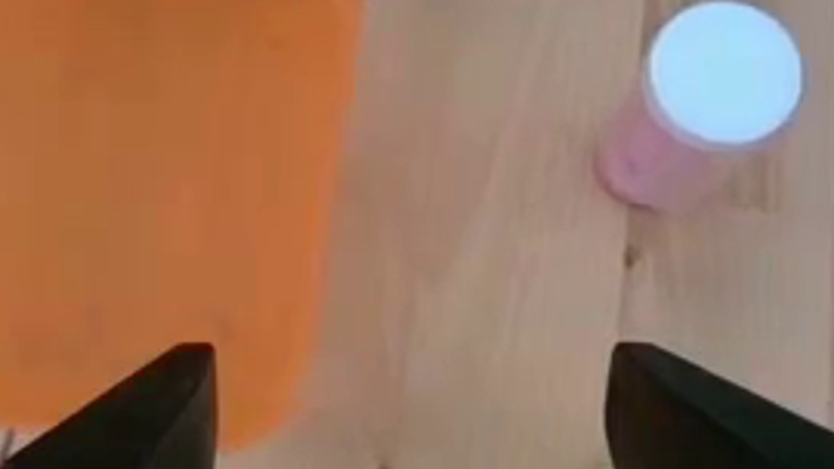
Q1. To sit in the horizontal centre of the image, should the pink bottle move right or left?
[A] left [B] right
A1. [A] left

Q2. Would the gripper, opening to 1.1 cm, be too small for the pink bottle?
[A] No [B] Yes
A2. [B] Yes

